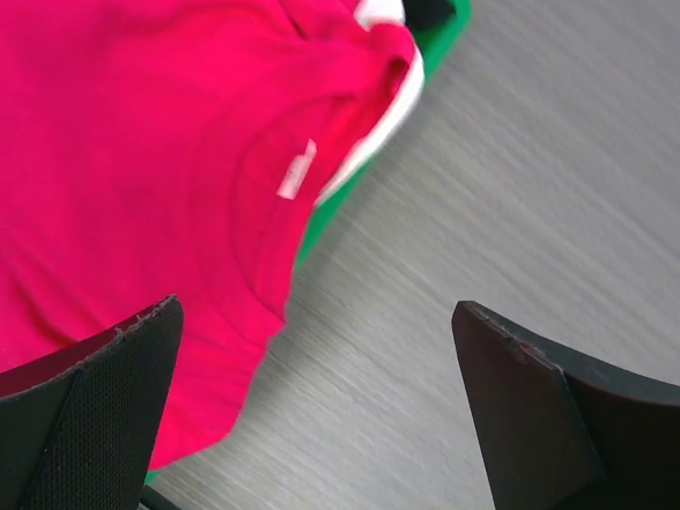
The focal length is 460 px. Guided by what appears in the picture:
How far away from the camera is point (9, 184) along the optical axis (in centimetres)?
22.2

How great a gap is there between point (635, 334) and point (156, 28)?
1.327 ft

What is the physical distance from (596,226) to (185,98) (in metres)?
0.323

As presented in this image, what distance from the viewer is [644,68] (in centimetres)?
39.1

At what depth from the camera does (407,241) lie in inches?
13.52

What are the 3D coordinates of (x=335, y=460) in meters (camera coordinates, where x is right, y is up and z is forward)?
(-0.003, -0.147, 0.322)

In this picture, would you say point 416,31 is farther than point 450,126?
No

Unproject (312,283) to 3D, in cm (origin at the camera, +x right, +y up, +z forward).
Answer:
(-2.0, -2.1, 33.0)

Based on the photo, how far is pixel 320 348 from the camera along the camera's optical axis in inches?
12.86

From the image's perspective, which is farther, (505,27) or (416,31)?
(505,27)

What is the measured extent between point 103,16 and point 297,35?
10.3 centimetres

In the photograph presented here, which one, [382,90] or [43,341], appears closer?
[43,341]

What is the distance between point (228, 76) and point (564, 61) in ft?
0.950

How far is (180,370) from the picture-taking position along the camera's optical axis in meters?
0.231

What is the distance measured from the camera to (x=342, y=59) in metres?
0.253

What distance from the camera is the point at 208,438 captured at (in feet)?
0.761

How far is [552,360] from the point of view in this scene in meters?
0.096

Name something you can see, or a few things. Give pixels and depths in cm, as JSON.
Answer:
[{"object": "green plastic crate", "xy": [326, 220], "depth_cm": 27.2}]
